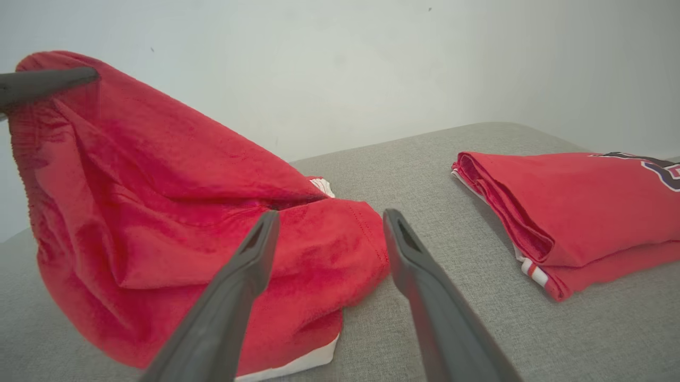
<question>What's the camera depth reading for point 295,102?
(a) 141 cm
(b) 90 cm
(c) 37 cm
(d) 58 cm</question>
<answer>(d) 58 cm</answer>
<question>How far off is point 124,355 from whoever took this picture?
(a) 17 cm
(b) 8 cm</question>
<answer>(a) 17 cm</answer>
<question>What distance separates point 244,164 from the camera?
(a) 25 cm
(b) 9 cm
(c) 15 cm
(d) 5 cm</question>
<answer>(a) 25 cm</answer>
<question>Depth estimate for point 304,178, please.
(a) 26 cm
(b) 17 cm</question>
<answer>(a) 26 cm</answer>
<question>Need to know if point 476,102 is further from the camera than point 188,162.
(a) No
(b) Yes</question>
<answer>(b) Yes</answer>
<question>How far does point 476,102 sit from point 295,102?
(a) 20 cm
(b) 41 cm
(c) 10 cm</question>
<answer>(b) 41 cm</answer>
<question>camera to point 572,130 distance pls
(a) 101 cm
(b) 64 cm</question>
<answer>(b) 64 cm</answer>
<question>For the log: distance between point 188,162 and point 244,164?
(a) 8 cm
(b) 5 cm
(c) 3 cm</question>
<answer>(b) 5 cm</answer>
